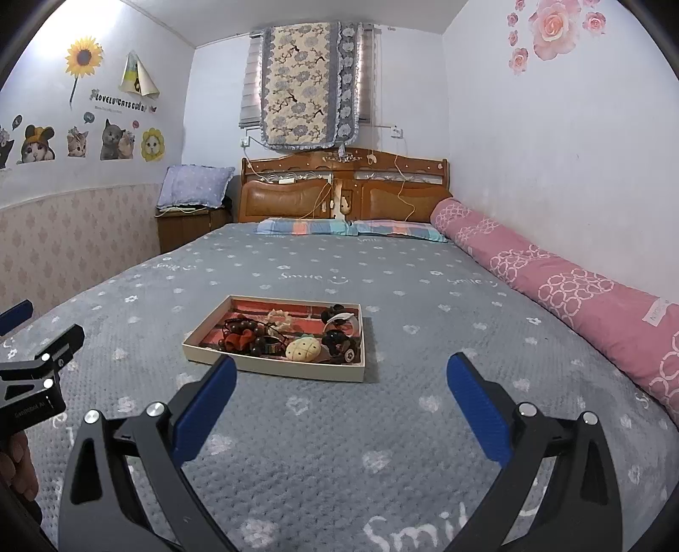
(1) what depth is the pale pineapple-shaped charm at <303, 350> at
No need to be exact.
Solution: 0.4 m
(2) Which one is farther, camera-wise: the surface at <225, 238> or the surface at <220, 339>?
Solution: The surface at <225, 238>
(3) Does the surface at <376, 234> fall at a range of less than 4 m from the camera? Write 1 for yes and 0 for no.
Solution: 1
